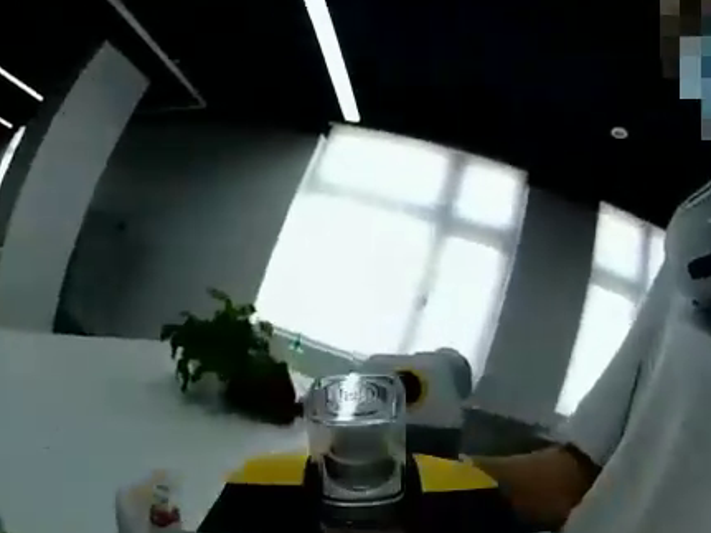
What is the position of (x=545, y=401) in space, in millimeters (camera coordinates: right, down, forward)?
(1435, 992, 2211)

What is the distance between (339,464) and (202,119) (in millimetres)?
3739

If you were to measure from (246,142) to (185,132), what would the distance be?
78.4 centimetres

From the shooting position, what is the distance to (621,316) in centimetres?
225.1

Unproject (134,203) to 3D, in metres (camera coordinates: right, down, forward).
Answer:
(-2.223, -0.678, 2.991)

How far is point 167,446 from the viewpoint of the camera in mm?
620

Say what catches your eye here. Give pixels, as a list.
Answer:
- bright window (395,254)

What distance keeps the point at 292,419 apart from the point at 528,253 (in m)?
2.13

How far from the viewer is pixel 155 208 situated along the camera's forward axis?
9.660 ft

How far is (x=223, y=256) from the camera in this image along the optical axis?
276.9 cm

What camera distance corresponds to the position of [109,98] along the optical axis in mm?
2181

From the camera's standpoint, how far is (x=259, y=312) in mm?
2655

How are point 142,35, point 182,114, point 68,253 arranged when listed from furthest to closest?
point 182,114 > point 68,253 > point 142,35

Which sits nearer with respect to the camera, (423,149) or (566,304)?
(566,304)

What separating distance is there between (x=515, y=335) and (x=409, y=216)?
3.945 ft

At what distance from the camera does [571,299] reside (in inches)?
91.97

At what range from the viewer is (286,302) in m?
2.65

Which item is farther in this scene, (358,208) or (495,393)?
(358,208)
